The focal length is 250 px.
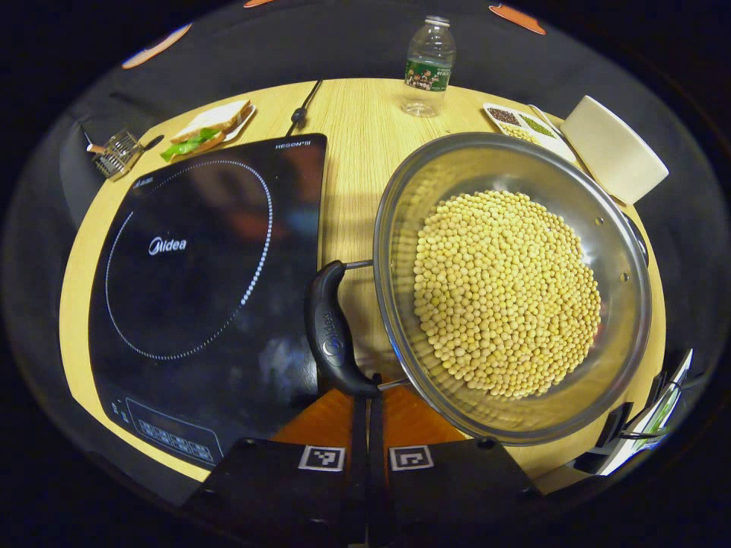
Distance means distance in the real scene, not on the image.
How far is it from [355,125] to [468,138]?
6.96 inches

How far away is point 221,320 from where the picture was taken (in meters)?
0.136

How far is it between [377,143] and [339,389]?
28.7cm

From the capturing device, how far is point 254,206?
6.50 inches

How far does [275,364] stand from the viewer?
12.8 centimetres

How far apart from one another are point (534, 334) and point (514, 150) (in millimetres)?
187

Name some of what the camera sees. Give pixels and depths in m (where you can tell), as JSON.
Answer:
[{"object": "tabletop", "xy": [349, 151], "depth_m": 0.250}, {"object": "bottle", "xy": [428, 67]}, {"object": "sandwich", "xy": [209, 125], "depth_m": 0.224}, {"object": "divided dish", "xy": [521, 122], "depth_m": 0.279}, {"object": "induction cooktop", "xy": [205, 281], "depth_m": 0.144}, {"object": "handle", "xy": [333, 332], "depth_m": 0.113}]

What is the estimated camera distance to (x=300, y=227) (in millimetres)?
160

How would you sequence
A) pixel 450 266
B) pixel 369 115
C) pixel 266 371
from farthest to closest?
pixel 369 115, pixel 450 266, pixel 266 371

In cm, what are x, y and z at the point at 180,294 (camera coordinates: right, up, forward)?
(-13.4, -1.6, 13.9)

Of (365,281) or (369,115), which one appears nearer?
(365,281)

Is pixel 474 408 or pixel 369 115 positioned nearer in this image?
pixel 474 408

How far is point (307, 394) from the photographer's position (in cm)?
12.3

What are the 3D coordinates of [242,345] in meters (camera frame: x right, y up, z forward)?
(-0.076, -0.050, 0.131)

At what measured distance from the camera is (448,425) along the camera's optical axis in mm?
78

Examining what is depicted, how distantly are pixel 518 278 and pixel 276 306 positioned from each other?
7.22 inches

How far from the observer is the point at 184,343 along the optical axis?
0.419ft

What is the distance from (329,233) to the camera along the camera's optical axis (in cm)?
21.0
